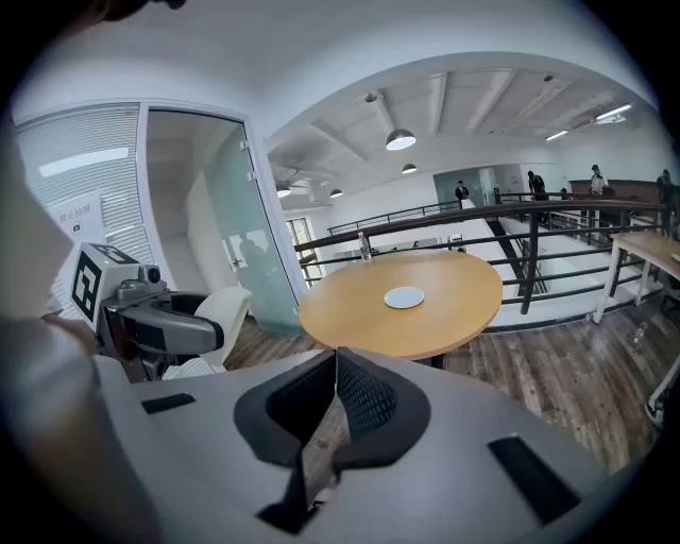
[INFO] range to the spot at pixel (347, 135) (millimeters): 4173
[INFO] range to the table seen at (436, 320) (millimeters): 431
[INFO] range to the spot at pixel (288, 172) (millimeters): 5034
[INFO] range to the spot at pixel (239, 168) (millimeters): 1315
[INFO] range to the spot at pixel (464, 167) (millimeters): 4908
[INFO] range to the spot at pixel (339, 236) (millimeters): 1450
